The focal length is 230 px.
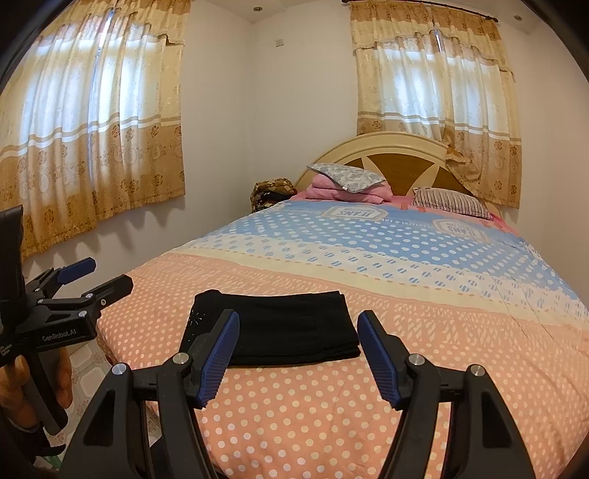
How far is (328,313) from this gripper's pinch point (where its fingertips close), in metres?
0.273

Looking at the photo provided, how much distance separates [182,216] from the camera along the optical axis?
155.0 cm

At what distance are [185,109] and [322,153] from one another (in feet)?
4.046

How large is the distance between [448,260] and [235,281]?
0.655 metres

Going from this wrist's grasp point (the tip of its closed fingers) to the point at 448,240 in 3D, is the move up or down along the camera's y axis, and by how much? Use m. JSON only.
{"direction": "up", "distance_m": 0.092}

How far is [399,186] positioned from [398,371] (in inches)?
73.87

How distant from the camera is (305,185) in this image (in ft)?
6.589

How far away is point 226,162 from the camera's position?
1857 millimetres

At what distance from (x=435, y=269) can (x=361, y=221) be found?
48.8 centimetres

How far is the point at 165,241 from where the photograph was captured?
1.452 metres

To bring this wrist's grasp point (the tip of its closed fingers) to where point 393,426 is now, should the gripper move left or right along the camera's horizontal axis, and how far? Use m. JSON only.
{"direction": "right", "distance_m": 0.118}

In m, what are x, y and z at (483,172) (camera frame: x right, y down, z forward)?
(1.485, -0.651, 1.259)

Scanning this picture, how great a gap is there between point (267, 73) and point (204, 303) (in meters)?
2.363

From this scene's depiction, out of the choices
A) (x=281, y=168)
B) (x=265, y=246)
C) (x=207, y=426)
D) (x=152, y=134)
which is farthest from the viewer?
(x=281, y=168)

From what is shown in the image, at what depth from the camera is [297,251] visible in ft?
2.345

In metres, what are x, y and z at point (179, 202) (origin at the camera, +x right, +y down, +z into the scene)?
(-0.879, -0.384, 1.502)

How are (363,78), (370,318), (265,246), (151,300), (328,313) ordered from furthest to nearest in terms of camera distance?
(363,78), (265,246), (151,300), (328,313), (370,318)

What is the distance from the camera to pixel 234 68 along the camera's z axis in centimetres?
158.6

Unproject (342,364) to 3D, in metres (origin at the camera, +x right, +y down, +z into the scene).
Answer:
(0.070, 0.170, 0.314)

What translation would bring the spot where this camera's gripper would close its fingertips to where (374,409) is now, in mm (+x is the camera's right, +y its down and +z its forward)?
(100, 165, 101)

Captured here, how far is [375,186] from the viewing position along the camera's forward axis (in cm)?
140.9

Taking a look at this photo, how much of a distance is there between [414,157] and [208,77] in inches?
72.59

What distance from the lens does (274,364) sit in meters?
0.307

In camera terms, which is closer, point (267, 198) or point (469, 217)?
point (469, 217)

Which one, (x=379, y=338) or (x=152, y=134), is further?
(x=152, y=134)

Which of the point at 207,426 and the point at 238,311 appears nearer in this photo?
the point at 207,426

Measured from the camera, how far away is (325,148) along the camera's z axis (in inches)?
73.12
